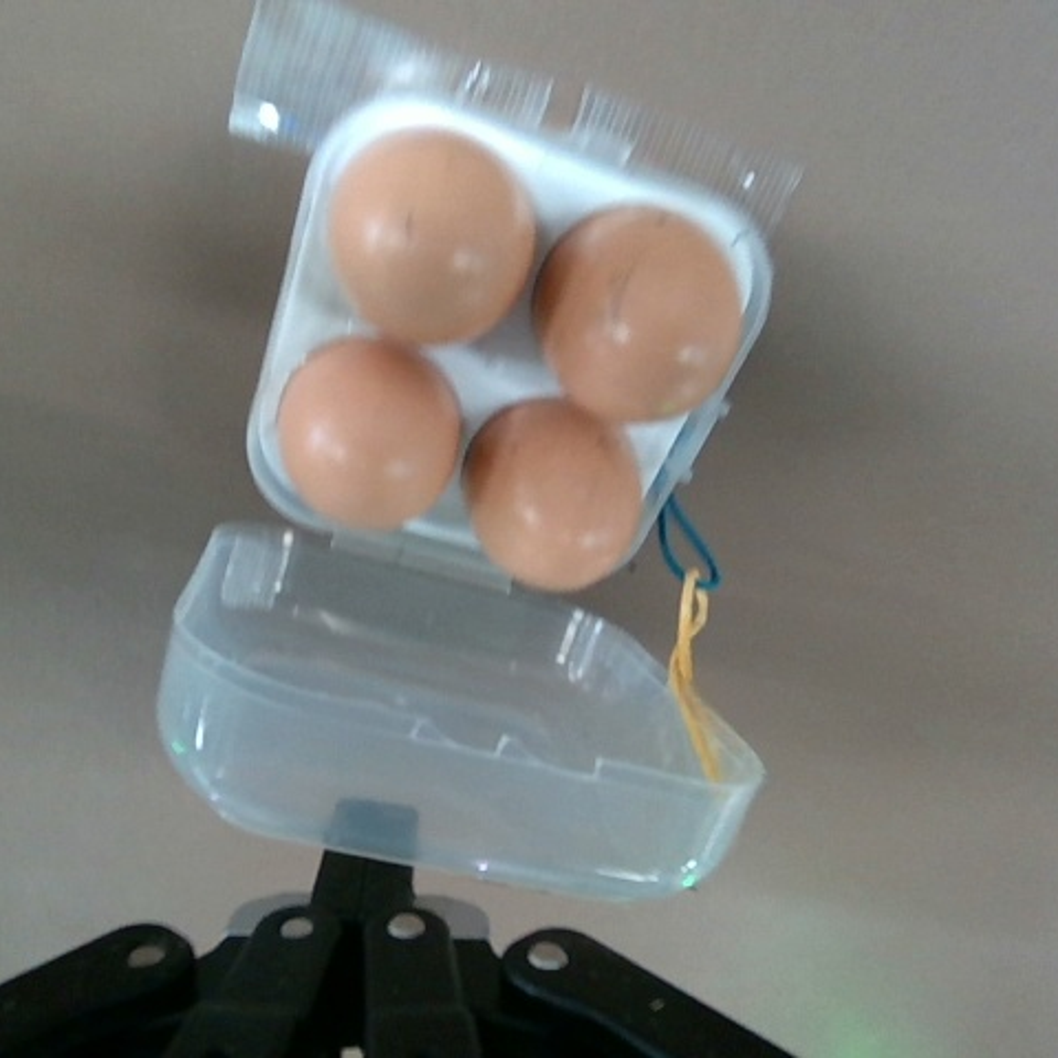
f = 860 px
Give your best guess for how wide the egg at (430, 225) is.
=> 40 mm
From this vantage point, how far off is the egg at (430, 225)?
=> 160 mm
